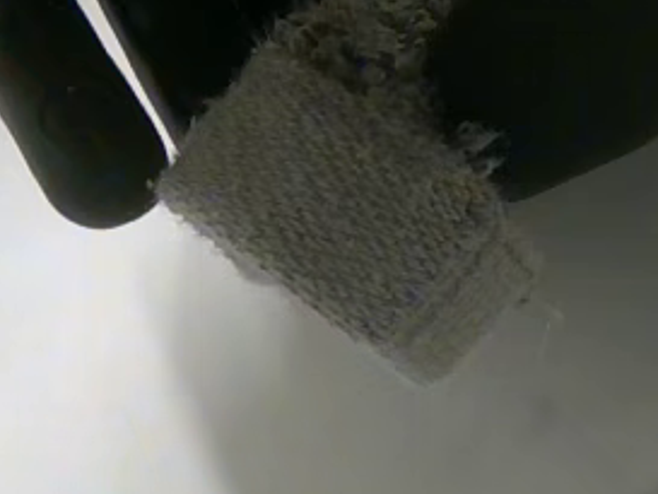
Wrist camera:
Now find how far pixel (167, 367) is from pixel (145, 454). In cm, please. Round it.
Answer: 2
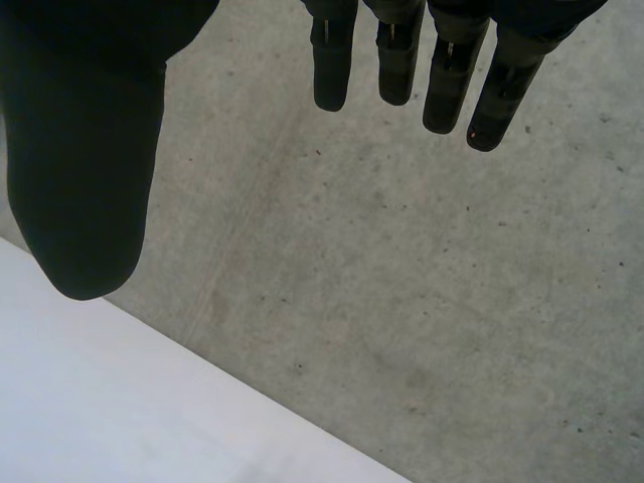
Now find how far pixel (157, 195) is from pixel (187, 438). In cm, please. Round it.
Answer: 43
